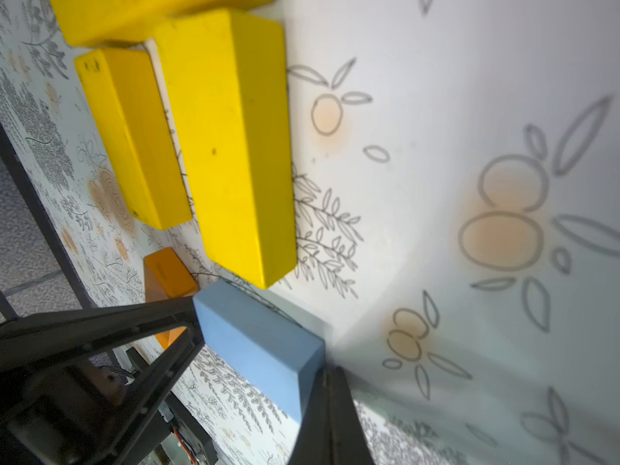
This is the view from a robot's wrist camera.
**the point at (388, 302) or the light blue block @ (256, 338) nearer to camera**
point at (388, 302)

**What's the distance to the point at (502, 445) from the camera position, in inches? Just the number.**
2.4

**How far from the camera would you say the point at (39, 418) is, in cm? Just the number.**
9.9

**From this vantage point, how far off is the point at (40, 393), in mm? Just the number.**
98

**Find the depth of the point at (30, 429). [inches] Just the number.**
3.8

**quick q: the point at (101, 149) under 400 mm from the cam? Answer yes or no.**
yes

